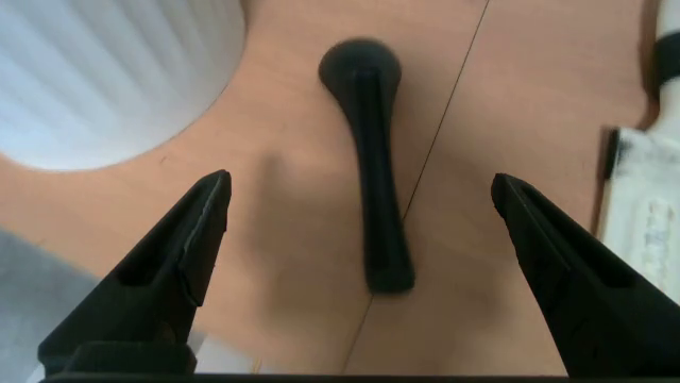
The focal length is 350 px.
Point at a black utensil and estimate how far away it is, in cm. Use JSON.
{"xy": [371, 182], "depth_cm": 17.8}
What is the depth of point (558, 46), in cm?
24.0
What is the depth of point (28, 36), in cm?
11.7
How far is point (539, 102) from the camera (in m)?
0.220
